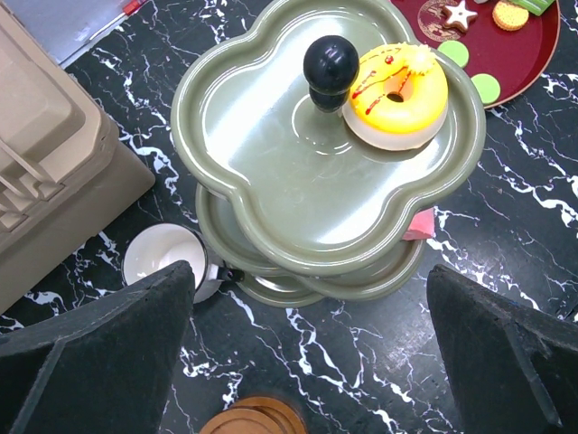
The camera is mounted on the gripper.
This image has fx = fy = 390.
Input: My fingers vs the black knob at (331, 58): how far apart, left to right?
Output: 0.4 in right
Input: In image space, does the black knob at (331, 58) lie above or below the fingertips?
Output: Above
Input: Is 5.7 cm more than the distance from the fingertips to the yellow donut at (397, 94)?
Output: No
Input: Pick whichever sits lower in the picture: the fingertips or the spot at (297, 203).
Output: The fingertips
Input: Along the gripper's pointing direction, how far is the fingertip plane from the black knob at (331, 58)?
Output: 4.0 in
